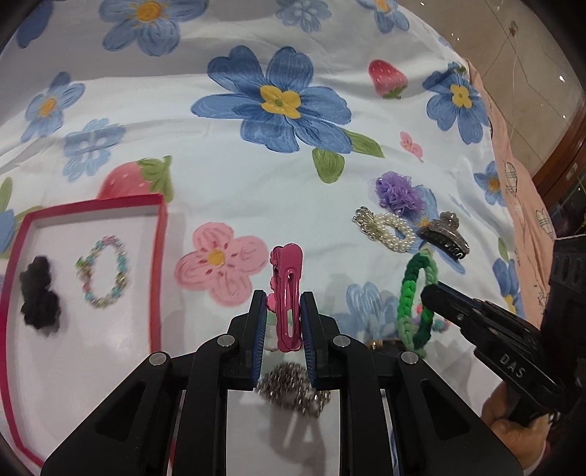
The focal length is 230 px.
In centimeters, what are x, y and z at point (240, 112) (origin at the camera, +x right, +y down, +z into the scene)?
(-6.3, -19.3, 29.9)

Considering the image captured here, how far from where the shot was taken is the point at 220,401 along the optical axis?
53mm

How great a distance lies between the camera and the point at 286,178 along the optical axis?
0.845ft

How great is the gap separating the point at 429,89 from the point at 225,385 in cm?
70.1

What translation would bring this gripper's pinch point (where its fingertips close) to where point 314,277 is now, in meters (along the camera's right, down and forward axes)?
(0.029, -0.001, 0.076)

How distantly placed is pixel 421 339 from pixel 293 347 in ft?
0.347

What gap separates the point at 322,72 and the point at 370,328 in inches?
17.88

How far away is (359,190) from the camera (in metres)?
0.291

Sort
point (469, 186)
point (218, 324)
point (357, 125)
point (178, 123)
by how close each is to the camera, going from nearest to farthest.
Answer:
point (218, 324), point (178, 123), point (357, 125), point (469, 186)

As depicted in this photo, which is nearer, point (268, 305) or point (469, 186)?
point (268, 305)

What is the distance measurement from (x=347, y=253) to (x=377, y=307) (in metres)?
0.065

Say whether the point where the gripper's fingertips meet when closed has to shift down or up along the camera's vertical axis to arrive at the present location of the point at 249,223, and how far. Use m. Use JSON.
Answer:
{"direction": "up", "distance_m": 0.051}

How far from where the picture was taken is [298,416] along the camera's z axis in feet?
0.459

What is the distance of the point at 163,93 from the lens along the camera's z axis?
263 mm

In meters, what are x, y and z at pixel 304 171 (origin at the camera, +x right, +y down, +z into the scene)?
(0.028, -0.085, 0.271)

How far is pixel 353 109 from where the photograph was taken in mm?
391

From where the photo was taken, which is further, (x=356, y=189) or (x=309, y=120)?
(x=309, y=120)

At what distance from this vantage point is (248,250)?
20.7 cm

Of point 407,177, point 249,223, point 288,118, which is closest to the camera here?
point 249,223

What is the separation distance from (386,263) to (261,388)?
184 millimetres

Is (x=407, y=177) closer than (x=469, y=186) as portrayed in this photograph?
Yes

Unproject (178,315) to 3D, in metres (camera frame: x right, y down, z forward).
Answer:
(-0.084, 0.061, 0.163)

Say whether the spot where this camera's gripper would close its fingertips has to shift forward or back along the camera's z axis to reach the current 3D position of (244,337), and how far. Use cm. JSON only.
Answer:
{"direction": "back", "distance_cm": 4.8}

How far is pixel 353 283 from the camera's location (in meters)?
0.213

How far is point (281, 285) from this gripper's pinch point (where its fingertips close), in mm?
15

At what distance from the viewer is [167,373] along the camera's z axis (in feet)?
0.198

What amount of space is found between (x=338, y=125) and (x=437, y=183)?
25.2 centimetres
